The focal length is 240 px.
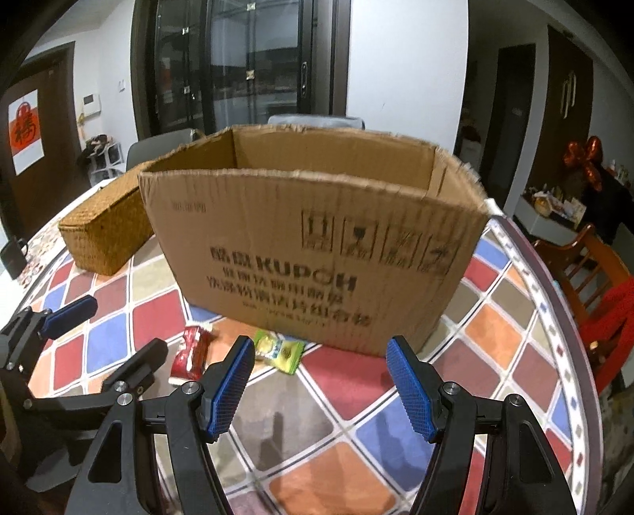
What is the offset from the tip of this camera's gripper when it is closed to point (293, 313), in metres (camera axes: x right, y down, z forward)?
(-0.022, -0.006, 0.056)

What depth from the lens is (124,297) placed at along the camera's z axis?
0.240 metres

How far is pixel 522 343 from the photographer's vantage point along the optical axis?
203mm

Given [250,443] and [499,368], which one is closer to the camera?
[250,443]

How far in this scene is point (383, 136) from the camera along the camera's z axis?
8.18 inches

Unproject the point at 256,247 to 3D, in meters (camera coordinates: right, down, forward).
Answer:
(-0.040, -0.016, 0.147)

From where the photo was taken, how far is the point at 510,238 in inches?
14.63

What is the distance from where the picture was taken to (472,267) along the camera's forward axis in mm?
299

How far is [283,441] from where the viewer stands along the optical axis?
147mm

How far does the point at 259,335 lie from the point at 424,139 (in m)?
1.290

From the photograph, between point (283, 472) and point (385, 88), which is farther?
point (385, 88)

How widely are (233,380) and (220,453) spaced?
0.111 meters

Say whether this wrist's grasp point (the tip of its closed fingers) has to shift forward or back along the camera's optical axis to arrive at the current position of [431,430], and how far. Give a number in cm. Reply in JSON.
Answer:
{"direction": "back", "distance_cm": 6.9}

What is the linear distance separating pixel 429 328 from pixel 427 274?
52mm

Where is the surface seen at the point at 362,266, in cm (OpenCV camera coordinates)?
(2.3, -0.4, 13.4)

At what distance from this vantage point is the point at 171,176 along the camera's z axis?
4.94 inches

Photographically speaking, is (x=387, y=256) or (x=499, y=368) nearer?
(x=387, y=256)

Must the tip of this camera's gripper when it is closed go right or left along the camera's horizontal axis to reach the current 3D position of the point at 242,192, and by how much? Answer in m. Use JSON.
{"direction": "left", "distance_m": 0.043}

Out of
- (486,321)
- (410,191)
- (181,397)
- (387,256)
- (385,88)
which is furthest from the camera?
(385,88)

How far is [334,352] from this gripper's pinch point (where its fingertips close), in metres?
0.086

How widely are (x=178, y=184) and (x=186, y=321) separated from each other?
0.500ft

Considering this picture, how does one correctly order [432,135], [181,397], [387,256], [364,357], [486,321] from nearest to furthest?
[181,397] → [387,256] → [364,357] → [486,321] → [432,135]

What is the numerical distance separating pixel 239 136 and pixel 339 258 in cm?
21.0

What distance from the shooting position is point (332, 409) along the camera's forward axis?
0.555ft

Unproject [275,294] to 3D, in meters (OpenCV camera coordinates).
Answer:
(-0.032, 0.016, 0.174)

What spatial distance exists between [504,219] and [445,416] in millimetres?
548

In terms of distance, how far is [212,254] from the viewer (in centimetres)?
16.4
